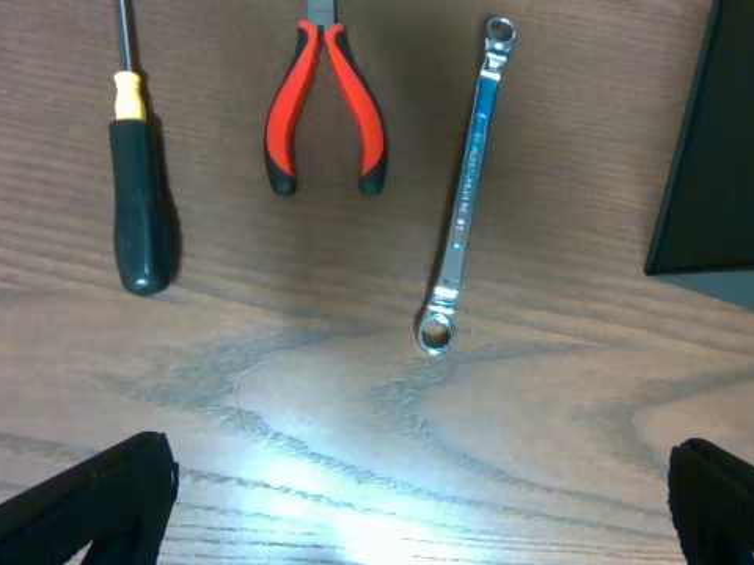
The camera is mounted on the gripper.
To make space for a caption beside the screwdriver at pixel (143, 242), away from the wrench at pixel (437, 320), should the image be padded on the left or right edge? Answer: Left.
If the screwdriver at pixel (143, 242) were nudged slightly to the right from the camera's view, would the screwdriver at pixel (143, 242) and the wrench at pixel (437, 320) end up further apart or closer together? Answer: Closer together.
